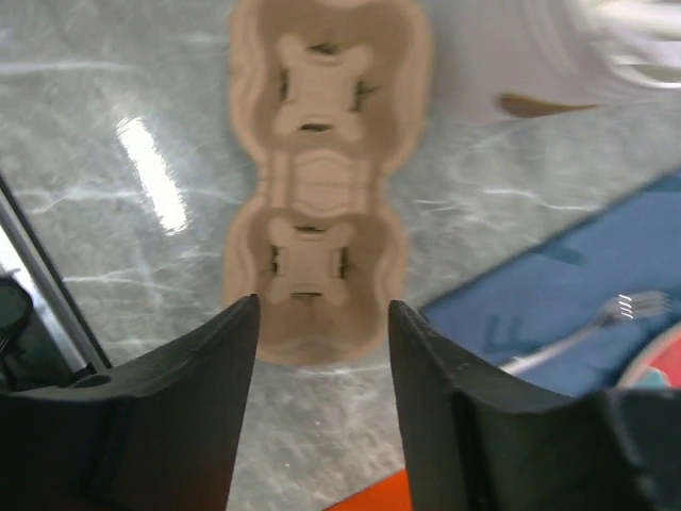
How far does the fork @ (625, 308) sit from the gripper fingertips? 33.2 cm
